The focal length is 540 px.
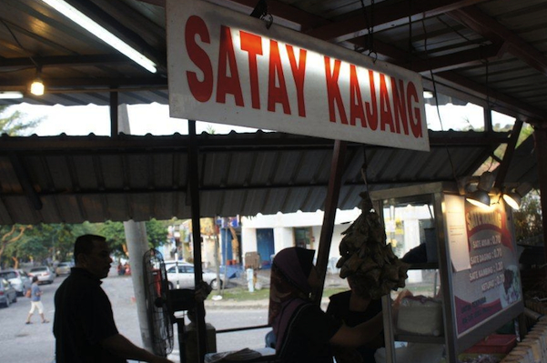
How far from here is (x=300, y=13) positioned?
3.79 meters

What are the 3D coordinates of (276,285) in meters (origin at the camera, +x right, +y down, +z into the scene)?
(0.02, 0.69, 3.54)

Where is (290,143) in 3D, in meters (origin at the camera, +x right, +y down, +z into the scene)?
(0.21, -0.46, 6.47)

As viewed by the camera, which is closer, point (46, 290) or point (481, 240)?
point (481, 240)

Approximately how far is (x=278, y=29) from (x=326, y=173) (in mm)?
4864

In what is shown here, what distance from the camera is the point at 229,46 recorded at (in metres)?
2.35

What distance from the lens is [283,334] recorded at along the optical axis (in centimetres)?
341

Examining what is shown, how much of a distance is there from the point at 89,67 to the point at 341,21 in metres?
3.38

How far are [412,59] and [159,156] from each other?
9.86 feet

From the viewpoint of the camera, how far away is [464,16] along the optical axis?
401 centimetres

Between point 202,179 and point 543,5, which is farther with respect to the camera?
point 202,179

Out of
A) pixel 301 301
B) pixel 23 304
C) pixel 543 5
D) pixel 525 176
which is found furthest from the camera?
pixel 23 304

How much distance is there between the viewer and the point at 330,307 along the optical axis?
4369mm

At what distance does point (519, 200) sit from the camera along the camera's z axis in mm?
4689

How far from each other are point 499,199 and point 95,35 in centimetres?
380

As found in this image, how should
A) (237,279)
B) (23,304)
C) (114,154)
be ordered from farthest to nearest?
(237,279)
(23,304)
(114,154)

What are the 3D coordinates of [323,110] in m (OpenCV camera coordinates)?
(0.26, -0.36, 2.76)

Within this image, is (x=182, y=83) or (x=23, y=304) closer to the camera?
(x=182, y=83)

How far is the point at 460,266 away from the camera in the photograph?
3322 millimetres

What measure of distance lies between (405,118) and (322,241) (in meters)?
2.72

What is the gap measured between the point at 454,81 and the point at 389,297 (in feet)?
10.9

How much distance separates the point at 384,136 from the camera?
3.21 metres

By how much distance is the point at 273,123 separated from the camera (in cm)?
246
